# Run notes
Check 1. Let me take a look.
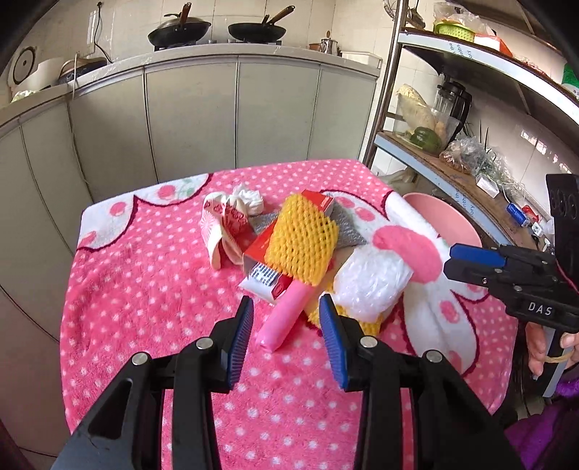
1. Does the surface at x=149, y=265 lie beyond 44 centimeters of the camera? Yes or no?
no
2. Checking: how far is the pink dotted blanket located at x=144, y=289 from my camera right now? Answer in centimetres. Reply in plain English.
The estimated depth of the pink dotted blanket located at x=144, y=289 from the camera is 18.7 centimeters.
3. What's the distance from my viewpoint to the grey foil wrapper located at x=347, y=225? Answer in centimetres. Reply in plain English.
Relative to the camera, the grey foil wrapper located at x=347, y=225 sits at a depth of 28.3 centimeters.
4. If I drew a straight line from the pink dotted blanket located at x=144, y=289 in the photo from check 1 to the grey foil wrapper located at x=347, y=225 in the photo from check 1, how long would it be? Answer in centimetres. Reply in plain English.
The pink dotted blanket located at x=144, y=289 in the photo from check 1 and the grey foil wrapper located at x=347, y=225 in the photo from check 1 sit about 25.0 centimeters from each other.
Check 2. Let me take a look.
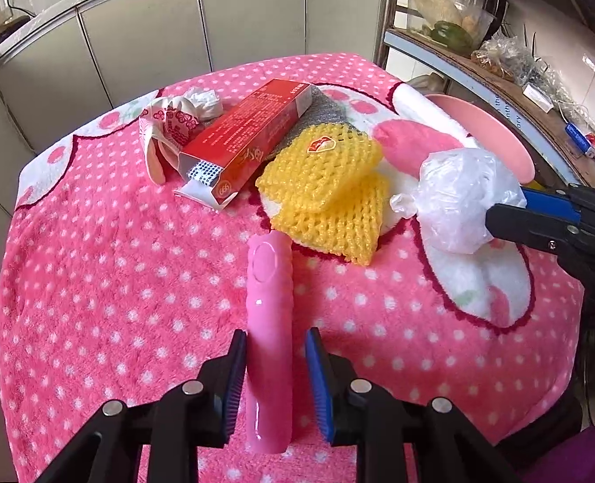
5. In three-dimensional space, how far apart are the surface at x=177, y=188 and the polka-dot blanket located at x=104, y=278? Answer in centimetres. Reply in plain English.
The distance separating the surface at x=177, y=188 and the polka-dot blanket located at x=104, y=278 is roughly 8.7 centimeters.
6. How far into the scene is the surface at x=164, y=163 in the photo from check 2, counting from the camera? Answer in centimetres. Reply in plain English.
The camera is separated from the surface at x=164, y=163 in the photo from check 2 by 19.6 centimeters.
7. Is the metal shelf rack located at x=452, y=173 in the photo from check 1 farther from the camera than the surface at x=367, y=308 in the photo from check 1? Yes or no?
yes
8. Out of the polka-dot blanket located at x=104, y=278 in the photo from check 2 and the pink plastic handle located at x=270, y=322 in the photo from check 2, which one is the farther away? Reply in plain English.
As for the polka-dot blanket located at x=104, y=278 in the photo from check 2 and the pink plastic handle located at x=270, y=322 in the photo from check 2, the farther away is the polka-dot blanket.
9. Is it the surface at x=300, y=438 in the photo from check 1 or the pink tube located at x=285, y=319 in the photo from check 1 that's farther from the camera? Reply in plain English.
Of the surface at x=300, y=438 in the photo from check 1 and the pink tube located at x=285, y=319 in the photo from check 1, the camera is farther from the pink tube located at x=285, y=319 in the photo from check 1.
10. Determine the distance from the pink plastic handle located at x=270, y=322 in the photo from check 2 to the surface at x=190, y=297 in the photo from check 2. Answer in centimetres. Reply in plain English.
The vector from the pink plastic handle located at x=270, y=322 in the photo from check 2 to the surface at x=190, y=297 in the photo from check 2 has a length of 5.6 centimeters.
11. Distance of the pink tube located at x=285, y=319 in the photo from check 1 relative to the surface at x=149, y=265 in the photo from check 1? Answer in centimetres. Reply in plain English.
The estimated distance from the pink tube located at x=285, y=319 in the photo from check 1 to the surface at x=149, y=265 in the photo from check 1 is 15.8 centimeters.
